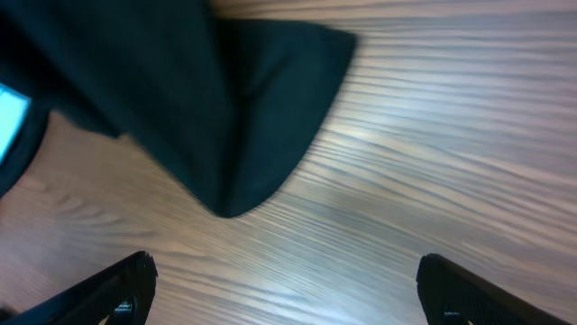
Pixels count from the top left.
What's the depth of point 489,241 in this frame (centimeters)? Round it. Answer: It's roughly 22 centimeters from the lens.
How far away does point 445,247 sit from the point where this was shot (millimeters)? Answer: That's 232 millimeters.
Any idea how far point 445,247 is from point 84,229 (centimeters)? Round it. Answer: Estimated: 40 centimeters.
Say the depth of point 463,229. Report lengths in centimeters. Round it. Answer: 23 centimeters or so.
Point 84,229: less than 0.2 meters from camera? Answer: no
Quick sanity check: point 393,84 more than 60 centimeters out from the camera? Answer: no
